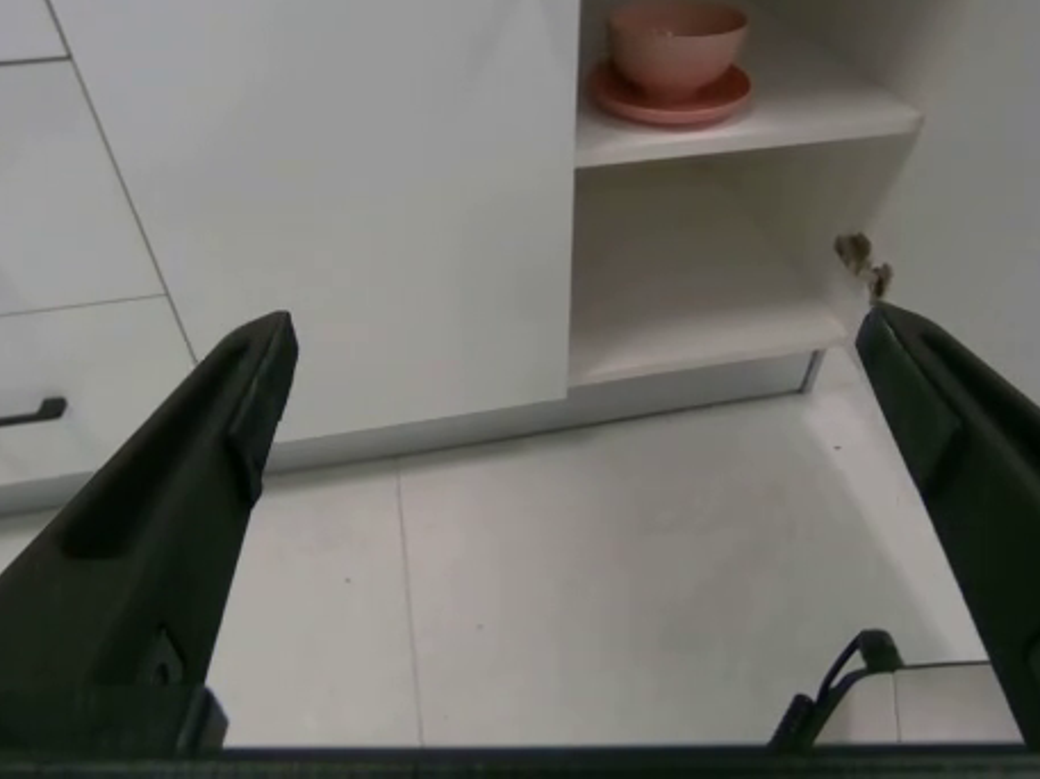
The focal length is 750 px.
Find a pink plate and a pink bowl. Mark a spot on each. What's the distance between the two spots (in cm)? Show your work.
Pink plate: pixel (615, 94), depth ≈ 75.4 cm
Pink bowl: pixel (661, 60), depth ≈ 72.9 cm
Gap in the image plane ≈ 4.8 cm
Depth gap = 75.4 - 72.9 = 2.5 cm
Distance = √(gap in the image plane² + depth gap²) = √(4.8² + 2.5²) = 5.4 cm
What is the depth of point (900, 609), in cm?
80.2
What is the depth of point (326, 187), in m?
0.645
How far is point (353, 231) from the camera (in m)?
0.676
